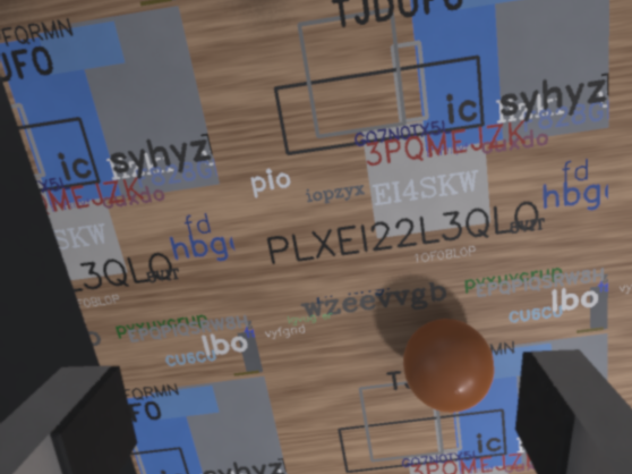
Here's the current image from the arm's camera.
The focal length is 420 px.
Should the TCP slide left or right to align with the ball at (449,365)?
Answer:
right
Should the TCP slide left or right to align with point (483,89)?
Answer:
right
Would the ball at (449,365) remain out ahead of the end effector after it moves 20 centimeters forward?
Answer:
no
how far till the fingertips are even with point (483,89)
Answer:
about 6.9 inches
